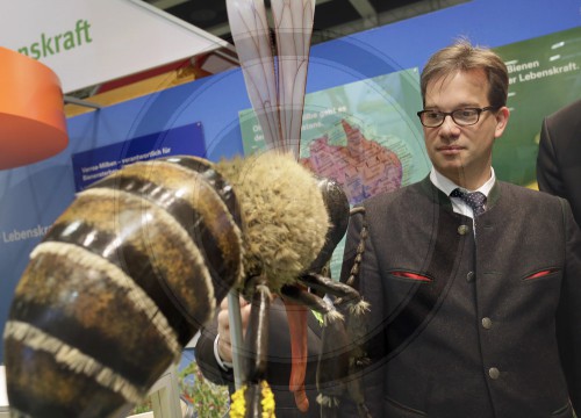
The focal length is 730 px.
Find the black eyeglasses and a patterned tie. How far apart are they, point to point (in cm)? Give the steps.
Black eyeglasses: at (454, 114), depth: about 122.9 cm
Patterned tie: at (471, 200), depth: about 130.2 cm
Offset in the image plane: about 15.2 cm
Depth offset = 130.2 - 122.9 = 7.3 cm
Total distance = sqrt(offset in the image plane^2 + depth offset^2) = sqrt(15.2^2 + 7.3^2) = 16.9 cm
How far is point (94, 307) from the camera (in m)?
0.81
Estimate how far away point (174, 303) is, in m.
0.86
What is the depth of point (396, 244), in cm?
131.0
